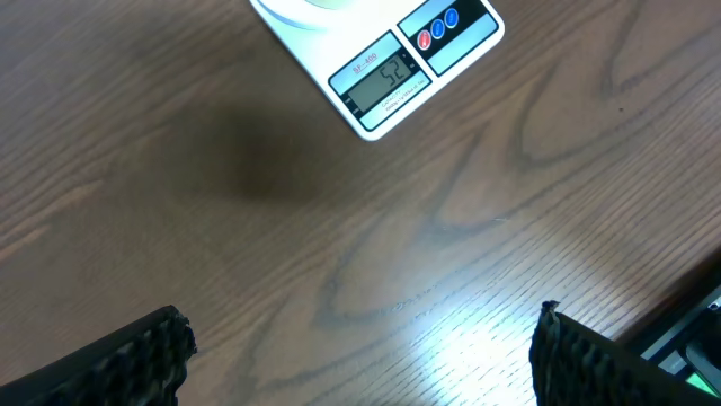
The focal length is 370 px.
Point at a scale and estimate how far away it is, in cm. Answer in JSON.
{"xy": [381, 50], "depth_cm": 29.7}
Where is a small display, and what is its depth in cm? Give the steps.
Location: (391, 73)
Endpoints: (355, 102), (405, 63)
Size in the image = √((405 − 355)² + (102 − 63)²) = 63 px
Physical size ≈ 5.2 cm
Depth = focal length × physical size ÷ size in the image = 370 × 5.2 ÷ 63 = 30.5 cm
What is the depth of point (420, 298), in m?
0.299
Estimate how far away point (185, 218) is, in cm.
31.3
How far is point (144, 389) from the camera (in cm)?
8.1
